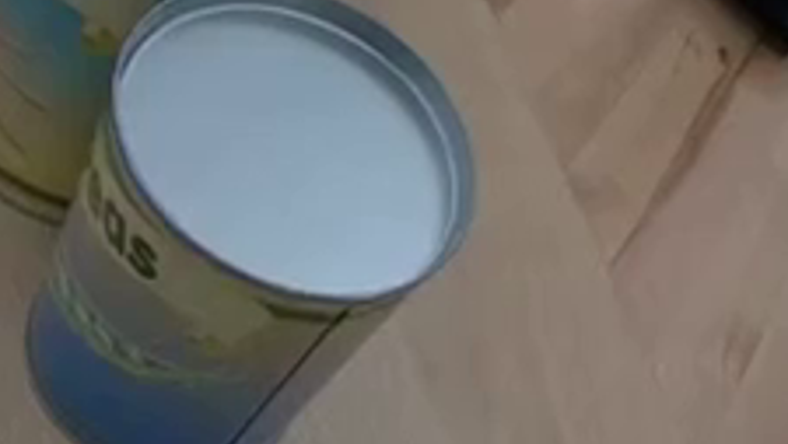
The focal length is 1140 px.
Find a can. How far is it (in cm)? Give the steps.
Pixel: (271, 208)
Edges: (80, 182), (404, 296)
Size in pixels = √((404 − 80)² + (296 − 182)²) = 343 px
True size ≈ 6.1 cm
Distance = focal length × true size ÷ size in pixels = 1140 × 6.1 ÷ 343 = 20.3 cm
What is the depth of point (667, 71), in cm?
66.9
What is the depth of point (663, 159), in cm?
63.4
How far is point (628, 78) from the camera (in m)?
0.646
